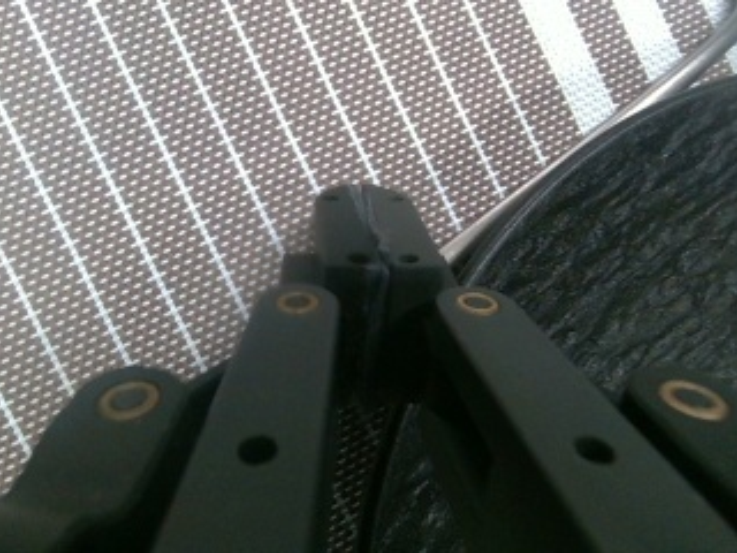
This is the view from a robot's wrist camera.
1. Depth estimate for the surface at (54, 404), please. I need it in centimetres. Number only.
9.0
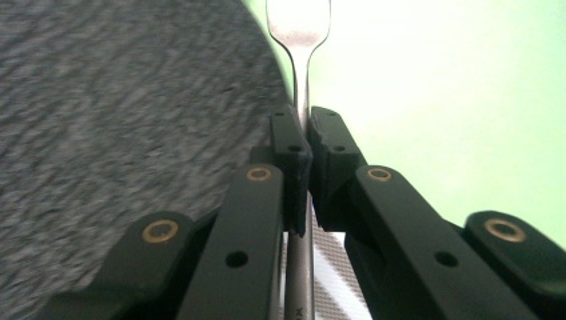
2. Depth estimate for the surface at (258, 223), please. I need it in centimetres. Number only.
6.2
